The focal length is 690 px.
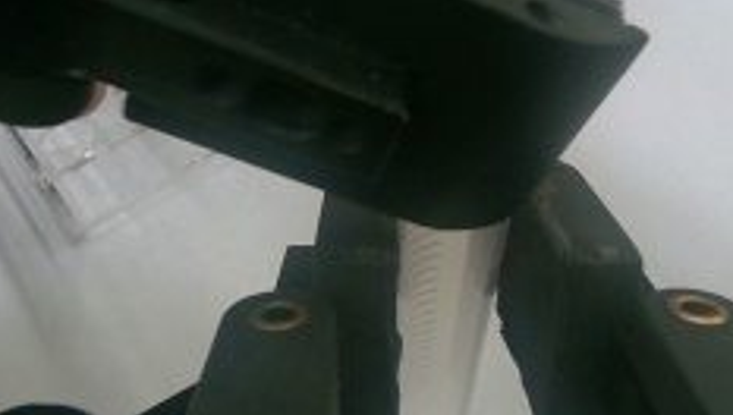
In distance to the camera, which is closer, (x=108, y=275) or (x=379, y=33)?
(x=379, y=33)

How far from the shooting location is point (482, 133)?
7.6 cm

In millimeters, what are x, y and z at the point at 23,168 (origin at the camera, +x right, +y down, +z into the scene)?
(-129, -15, 264)

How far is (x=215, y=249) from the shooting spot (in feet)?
0.757

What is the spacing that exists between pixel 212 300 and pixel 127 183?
0.196ft

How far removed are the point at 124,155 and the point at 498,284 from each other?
0.193 m

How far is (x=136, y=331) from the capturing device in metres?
0.214

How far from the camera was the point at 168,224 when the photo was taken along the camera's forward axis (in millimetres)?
239

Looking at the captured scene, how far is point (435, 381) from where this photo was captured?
106 mm

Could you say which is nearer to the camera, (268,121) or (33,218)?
(268,121)

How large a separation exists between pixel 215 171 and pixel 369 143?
0.188 metres

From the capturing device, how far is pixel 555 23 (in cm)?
7.1

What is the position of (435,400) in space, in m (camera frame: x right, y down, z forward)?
(0.011, 0.032, 0.111)

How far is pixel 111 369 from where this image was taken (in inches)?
8.12

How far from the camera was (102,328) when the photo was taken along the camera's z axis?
0.215m

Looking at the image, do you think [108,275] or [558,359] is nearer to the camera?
[558,359]

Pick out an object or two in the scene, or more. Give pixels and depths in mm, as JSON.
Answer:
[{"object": "tube", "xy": [445, 337], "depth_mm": 99}]

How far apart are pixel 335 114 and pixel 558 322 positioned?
1.35 inches
